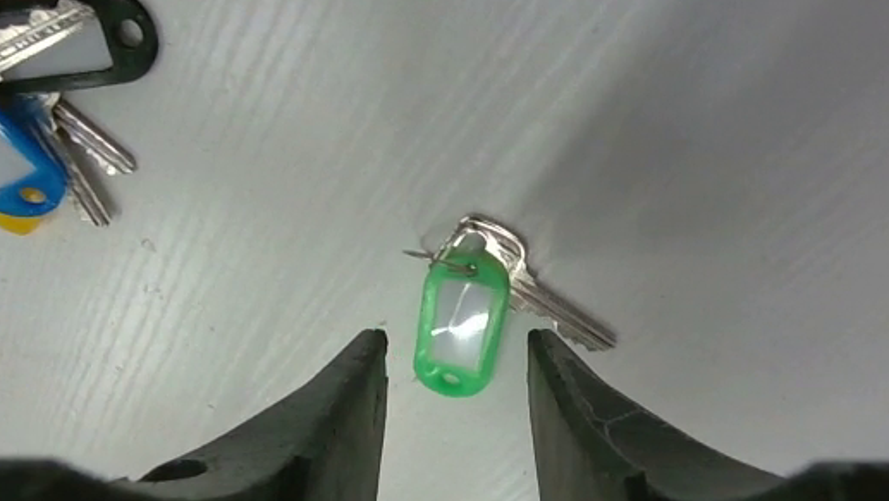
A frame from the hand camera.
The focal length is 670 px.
- Report x, y, z in cm for the green tag, relative to the camera, with axes x right, y down, z forward.
= (-0.1, 1.0, 17.3)
